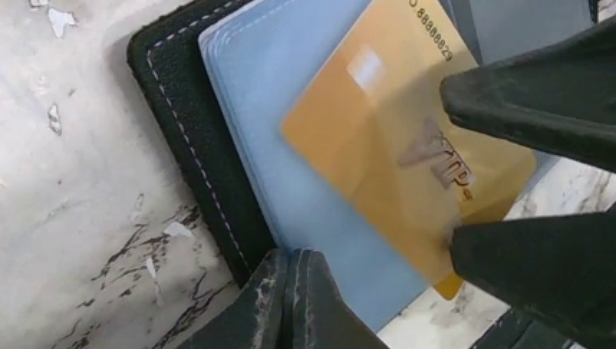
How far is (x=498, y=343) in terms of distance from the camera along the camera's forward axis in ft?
0.738

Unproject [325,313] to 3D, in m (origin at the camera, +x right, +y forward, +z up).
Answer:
(0.003, 0.100, -0.022)

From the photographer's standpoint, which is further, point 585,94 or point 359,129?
point 359,129

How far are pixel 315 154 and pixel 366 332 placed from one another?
0.061 m

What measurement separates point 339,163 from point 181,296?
4.8 cm

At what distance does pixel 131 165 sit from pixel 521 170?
11.5 cm

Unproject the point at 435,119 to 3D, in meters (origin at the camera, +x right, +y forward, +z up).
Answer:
(0.034, 0.163, 0.014)

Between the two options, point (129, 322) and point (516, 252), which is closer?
point (129, 322)

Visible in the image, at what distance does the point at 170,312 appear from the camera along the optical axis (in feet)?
0.460

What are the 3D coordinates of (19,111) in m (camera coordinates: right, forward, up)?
(-0.052, 0.114, 0.011)

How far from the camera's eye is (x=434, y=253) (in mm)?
176

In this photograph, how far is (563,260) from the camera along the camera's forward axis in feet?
0.519

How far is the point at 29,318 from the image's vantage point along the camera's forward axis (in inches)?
4.79

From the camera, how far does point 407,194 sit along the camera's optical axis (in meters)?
0.165

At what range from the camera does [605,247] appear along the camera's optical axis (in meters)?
0.158

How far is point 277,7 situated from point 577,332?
10.2cm

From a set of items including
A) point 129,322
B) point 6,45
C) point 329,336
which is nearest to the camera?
point 329,336

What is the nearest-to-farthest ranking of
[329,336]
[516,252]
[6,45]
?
[329,336] < [6,45] < [516,252]

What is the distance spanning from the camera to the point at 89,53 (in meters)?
0.120

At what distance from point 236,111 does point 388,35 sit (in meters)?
0.043

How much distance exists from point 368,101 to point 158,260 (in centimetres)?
6.1

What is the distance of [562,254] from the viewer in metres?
0.159

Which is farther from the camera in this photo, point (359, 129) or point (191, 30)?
point (359, 129)
